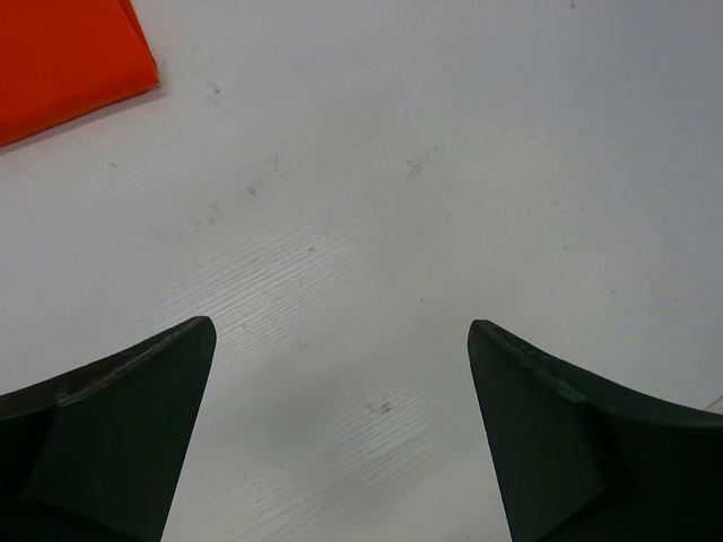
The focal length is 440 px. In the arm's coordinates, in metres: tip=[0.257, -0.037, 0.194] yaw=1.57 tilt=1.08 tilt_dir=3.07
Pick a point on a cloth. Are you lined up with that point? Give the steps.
Cloth: at (76, 57)
Spot straight below the gripper: (316, 346)
Offset right in the picture ≈ -0.172 m
Offset up in the picture ≈ 0.193 m
Picture right, in the arm's axes = (cos(yaw), sin(yaw)) = (cos(1.57), sin(1.57)) = (0.001, 1.000)
Picture up, in the arm's axes = (-sin(yaw), cos(yaw)) = (-1.000, 0.001)
Move = offset right × picture right + offset up × picture up = -0.172 × (0.001, 1.000) + 0.193 × (-1.000, 0.001) = (-0.193, -0.172) m
New position = tip + move = (0.257, -0.037) + (-0.193, -0.172) = (0.064, -0.209) m
Length of the move = √((-0.193)² + (-0.172)²) = 0.259 m
Lined up (within 0.02 m)? 0.259 ≥ 0.02, so no
